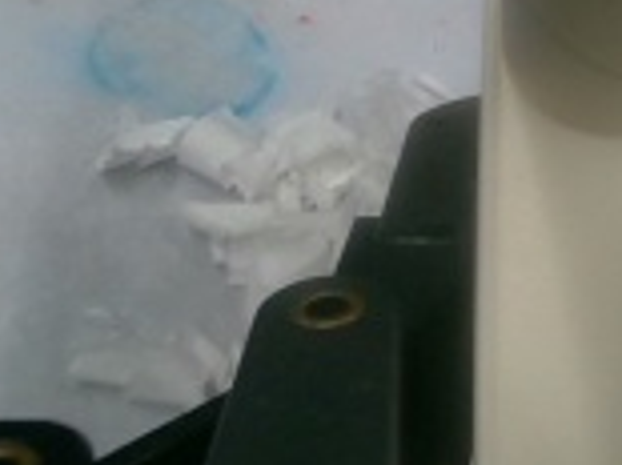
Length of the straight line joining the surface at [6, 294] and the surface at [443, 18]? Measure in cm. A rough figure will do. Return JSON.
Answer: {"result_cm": 14}
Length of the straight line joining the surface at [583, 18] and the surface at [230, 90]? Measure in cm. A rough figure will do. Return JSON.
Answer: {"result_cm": 17}
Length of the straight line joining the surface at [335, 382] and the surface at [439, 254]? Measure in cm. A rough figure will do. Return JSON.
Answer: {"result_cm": 2}
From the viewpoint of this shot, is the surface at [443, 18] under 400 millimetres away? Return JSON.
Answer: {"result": true}
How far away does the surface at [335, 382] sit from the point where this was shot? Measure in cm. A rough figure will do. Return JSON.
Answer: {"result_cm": 7}
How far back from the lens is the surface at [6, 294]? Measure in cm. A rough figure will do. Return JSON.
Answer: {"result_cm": 21}
